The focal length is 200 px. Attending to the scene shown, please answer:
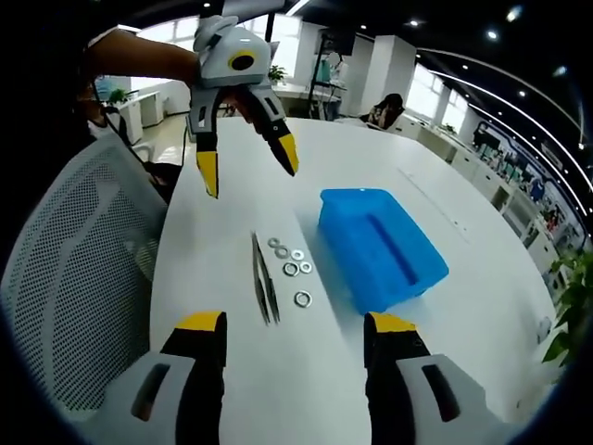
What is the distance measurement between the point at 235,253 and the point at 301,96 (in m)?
2.257

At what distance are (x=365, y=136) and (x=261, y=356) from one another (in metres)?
0.820

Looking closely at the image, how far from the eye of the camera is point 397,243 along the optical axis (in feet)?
0.885

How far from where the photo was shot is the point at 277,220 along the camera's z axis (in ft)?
0.919

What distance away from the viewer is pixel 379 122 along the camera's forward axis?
1.896m

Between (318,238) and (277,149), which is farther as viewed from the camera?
(318,238)

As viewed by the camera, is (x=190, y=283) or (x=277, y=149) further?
(x=277, y=149)

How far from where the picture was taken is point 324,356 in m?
0.156

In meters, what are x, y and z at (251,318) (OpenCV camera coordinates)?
(-0.046, 0.090, 0.174)

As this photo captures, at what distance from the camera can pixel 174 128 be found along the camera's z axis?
2.587m

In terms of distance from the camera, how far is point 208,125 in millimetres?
169

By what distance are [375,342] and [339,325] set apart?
115 mm

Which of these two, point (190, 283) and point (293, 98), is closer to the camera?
point (190, 283)

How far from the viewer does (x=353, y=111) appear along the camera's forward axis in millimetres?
3824

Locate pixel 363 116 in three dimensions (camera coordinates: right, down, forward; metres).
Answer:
(0.825, -1.386, 2.085)

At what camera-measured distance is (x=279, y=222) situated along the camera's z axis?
277 mm

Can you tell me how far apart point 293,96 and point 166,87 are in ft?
10.405

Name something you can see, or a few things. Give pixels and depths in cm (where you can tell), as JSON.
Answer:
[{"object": "mesh office chair", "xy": [75, 279]}, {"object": "blue container", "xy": [380, 245], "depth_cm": 27.2}]
